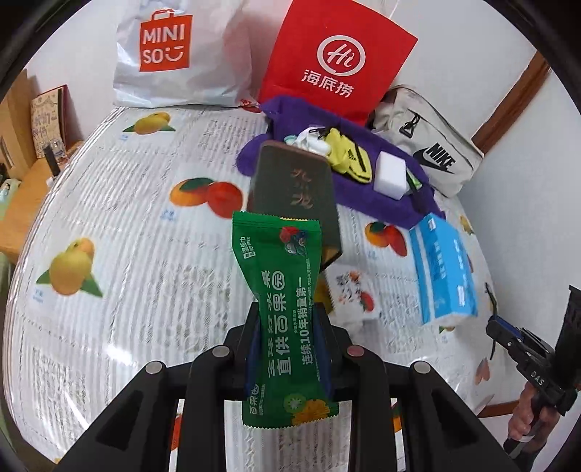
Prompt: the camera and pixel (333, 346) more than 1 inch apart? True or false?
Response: true

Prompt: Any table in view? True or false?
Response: true

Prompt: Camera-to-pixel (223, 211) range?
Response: ~9.0 inches

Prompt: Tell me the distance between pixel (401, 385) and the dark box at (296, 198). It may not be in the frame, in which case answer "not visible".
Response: ~6.2 inches

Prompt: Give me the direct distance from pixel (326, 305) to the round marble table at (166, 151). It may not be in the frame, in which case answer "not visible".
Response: not visible

